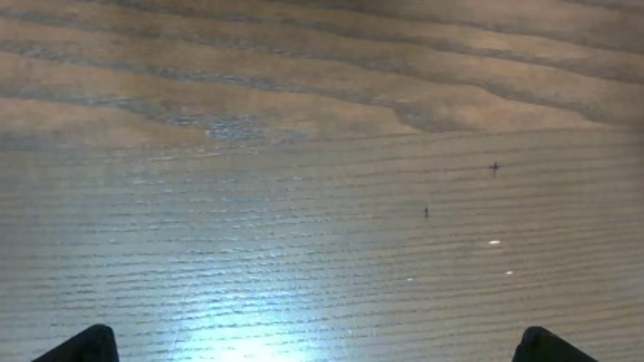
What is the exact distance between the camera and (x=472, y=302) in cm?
24.1

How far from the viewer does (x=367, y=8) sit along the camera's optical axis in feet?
0.687

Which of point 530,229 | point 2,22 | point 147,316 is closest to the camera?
point 2,22

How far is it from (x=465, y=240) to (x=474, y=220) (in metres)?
0.010

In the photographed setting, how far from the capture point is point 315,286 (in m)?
0.223

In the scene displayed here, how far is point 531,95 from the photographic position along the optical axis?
232mm

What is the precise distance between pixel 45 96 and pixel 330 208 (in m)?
0.121

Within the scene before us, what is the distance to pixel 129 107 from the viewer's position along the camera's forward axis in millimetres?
195

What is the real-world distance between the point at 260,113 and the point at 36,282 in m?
0.112

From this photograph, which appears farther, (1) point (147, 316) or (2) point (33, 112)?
(1) point (147, 316)

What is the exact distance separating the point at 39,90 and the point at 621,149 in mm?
261

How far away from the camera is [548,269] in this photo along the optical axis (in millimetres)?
248

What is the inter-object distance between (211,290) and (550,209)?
0.163 meters

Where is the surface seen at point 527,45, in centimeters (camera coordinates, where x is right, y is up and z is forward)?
(9.3, 6.1, 22.8)

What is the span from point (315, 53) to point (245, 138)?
0.045 m

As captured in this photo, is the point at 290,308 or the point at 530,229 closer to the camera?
the point at 290,308

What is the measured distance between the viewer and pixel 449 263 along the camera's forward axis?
9.27 inches

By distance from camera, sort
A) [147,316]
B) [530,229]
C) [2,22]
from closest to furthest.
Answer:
1. [2,22]
2. [147,316]
3. [530,229]

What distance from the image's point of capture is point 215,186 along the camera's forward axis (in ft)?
0.679

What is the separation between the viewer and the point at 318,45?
20.7 centimetres

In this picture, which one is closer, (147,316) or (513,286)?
(147,316)

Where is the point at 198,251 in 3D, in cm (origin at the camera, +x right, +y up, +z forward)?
(-5.1, -2.9, 20.9)

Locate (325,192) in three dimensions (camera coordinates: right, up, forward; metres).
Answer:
(0.002, -0.005, 0.217)
